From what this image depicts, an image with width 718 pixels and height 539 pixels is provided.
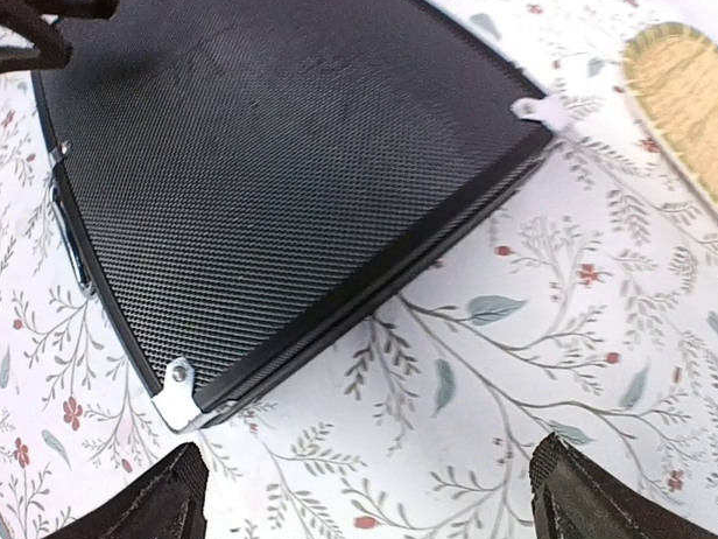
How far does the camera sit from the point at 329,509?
167 millimetres

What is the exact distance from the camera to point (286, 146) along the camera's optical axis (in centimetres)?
14.7

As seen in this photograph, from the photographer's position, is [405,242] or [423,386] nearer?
[405,242]

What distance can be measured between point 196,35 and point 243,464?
0.217 m

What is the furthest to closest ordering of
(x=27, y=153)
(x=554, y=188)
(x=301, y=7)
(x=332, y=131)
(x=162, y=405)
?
(x=27, y=153) > (x=554, y=188) > (x=301, y=7) > (x=332, y=131) > (x=162, y=405)

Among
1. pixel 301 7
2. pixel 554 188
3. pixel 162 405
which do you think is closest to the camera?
pixel 162 405

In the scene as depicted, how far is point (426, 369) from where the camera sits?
0.183m

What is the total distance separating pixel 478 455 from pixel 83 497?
0.737ft

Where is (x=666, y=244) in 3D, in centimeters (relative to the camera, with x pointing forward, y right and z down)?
(19.2, 18.8, -1.5)

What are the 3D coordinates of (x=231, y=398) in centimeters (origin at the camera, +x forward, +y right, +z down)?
(12.5, -4.3, 4.4)

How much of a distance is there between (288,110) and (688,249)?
9.66 inches

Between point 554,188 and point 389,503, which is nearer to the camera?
point 389,503

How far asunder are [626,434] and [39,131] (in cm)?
45.9

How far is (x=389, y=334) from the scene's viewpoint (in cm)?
18.8

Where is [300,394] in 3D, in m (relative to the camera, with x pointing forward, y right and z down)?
(0.183, -0.028, 0.060)

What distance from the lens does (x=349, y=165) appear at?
14.3 centimetres

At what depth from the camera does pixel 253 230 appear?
13.7cm

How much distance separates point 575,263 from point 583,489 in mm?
152

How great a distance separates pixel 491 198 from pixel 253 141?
9.5cm

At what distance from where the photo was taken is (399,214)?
137 millimetres

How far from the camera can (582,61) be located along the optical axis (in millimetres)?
229

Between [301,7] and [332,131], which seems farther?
[301,7]

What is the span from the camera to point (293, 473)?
17.3 centimetres
